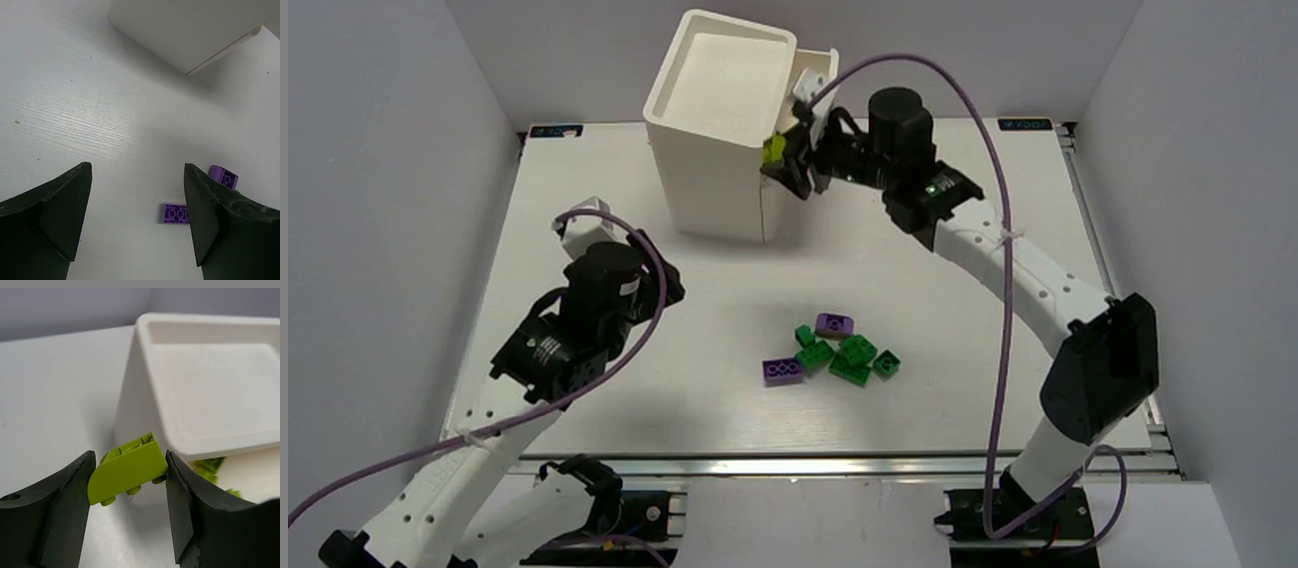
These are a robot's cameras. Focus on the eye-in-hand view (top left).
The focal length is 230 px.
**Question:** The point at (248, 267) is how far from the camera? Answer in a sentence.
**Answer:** In camera coordinates, the point at (248, 267) has a depth of 0.061 metres.

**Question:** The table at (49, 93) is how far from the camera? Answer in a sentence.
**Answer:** In camera coordinates, the table at (49, 93) has a depth of 0.351 metres.

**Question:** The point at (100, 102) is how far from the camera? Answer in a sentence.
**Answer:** In camera coordinates, the point at (100, 102) has a depth of 0.377 metres.

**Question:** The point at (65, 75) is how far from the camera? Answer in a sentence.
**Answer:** In camera coordinates, the point at (65, 75) has a depth of 0.362 metres.

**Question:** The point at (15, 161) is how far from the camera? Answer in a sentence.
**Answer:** In camera coordinates, the point at (15, 161) has a depth of 0.325 metres.

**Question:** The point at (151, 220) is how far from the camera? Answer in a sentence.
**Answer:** In camera coordinates, the point at (151, 220) has a depth of 0.386 metres.

